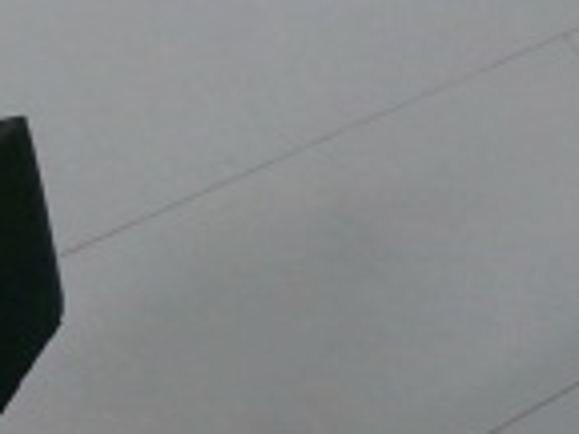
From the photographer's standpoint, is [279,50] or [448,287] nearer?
[448,287]

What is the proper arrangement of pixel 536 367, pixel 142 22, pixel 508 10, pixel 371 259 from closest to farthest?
pixel 536 367, pixel 371 259, pixel 508 10, pixel 142 22

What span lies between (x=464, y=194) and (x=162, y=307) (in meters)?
0.080

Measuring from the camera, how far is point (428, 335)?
0.199 meters

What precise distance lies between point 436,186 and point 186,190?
0.214ft

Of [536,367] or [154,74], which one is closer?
[536,367]

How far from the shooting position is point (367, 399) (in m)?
0.192

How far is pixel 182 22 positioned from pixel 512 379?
15.2cm

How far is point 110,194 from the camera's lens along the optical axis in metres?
0.239

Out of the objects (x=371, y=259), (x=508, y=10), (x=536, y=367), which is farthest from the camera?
(x=508, y=10)

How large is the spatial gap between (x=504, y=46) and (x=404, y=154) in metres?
0.049

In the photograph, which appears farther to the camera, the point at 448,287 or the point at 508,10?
the point at 508,10

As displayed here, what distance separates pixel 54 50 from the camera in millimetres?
275

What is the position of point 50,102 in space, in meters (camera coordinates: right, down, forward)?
(-0.067, -0.033, 0.262)

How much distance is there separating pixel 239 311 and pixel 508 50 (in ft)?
0.358

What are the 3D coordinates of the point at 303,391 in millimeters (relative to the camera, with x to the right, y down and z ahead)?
(4, 39, 196)

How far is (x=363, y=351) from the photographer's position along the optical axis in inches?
7.84

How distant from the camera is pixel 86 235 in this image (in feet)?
0.760

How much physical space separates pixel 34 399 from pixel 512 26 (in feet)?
0.538

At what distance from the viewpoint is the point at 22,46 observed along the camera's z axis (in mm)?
278

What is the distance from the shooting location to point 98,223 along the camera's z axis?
0.233m

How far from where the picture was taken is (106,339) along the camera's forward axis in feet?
0.698

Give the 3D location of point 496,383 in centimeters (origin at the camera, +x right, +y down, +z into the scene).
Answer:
(4.6, 3.7, 18.9)
